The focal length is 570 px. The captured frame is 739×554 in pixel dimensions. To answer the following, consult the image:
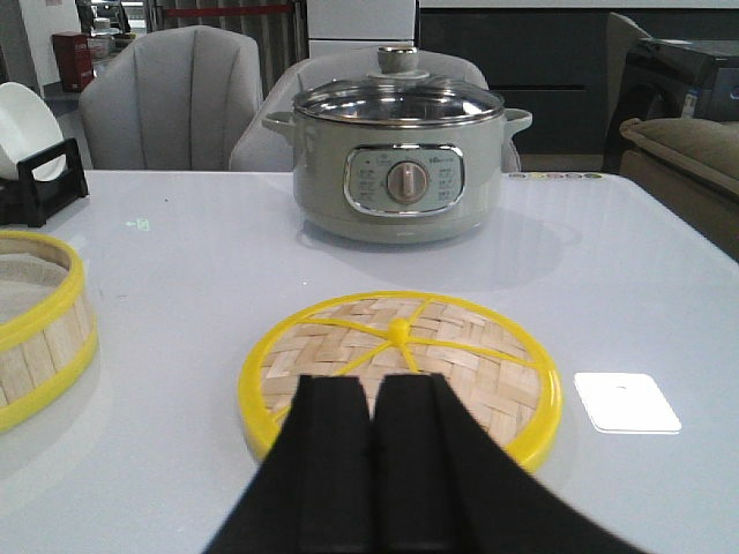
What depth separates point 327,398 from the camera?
0.10 metres

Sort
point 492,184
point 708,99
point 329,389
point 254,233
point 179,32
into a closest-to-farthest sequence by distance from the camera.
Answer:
point 329,389 < point 492,184 < point 254,233 < point 179,32 < point 708,99

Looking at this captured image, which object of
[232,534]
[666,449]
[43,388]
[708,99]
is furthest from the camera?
[708,99]

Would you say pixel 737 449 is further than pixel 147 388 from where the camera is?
No

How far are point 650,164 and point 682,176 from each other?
160 mm

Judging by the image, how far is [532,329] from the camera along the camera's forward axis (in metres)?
0.48

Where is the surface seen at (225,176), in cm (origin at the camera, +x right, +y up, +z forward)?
(-21.2, 13.3, 86.2)

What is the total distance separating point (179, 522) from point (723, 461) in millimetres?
319

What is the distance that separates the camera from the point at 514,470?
3.12 inches

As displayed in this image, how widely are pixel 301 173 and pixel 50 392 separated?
1.087 feet

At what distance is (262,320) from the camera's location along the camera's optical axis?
0.49 meters

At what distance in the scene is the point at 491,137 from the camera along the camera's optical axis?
59.5cm

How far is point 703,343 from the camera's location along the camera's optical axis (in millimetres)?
462

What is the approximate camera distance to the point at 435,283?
0.55m

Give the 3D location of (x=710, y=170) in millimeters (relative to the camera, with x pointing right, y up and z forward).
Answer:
(768, 208, 1277)

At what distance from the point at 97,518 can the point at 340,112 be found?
1.372 ft

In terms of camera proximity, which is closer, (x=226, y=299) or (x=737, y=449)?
(x=737, y=449)

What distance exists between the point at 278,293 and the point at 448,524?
0.47 m

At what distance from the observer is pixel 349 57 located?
101.1cm

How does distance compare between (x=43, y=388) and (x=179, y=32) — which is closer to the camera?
(x=43, y=388)

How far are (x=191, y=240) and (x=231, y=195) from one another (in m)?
0.15

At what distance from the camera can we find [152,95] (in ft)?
4.83

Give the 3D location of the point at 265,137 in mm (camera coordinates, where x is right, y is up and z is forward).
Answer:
(-168, 210, 948)
